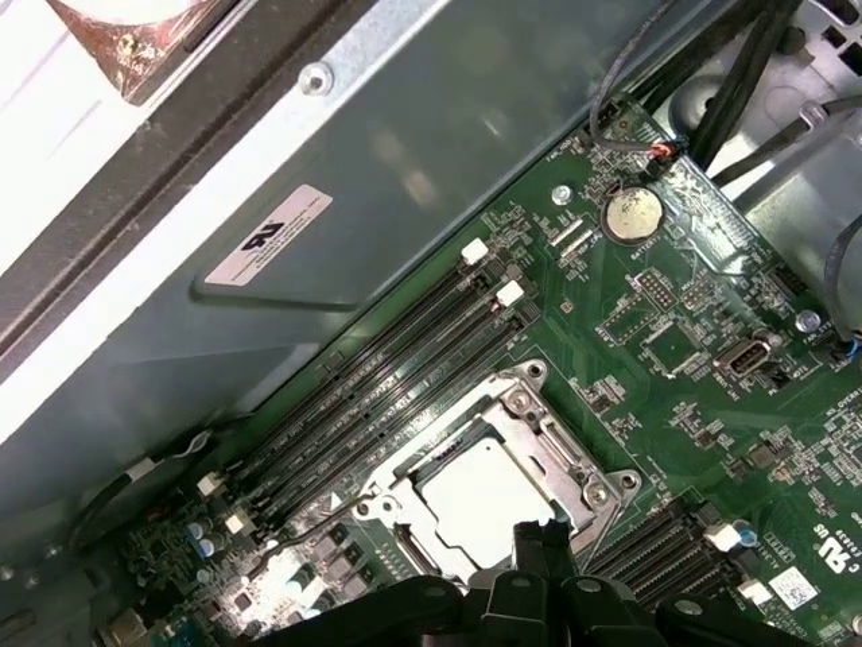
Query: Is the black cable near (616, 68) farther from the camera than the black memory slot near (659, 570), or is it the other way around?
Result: the black memory slot
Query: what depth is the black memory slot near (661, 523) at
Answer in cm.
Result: about 20.0 cm
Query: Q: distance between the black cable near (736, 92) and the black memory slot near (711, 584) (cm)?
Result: about 18.5 cm
